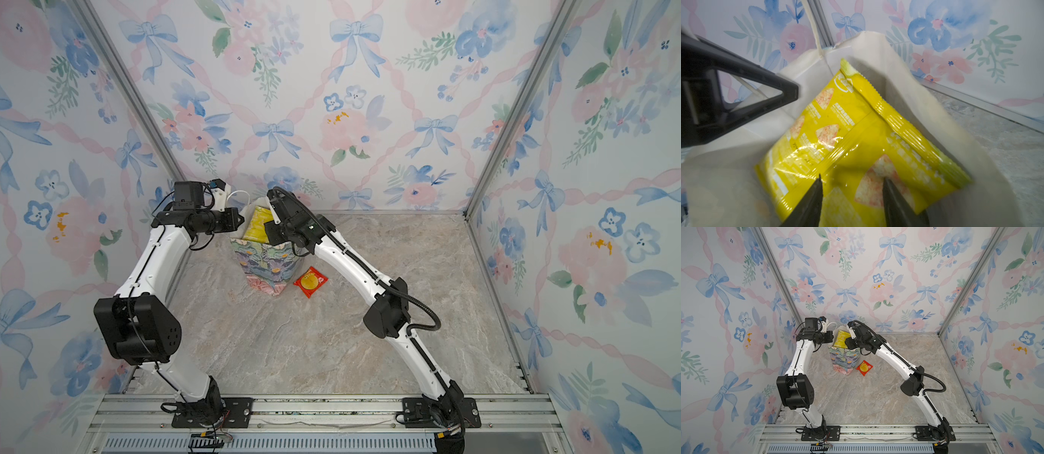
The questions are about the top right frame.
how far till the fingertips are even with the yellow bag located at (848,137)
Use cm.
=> ~2.5 cm
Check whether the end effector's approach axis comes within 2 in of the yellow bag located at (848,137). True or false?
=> true
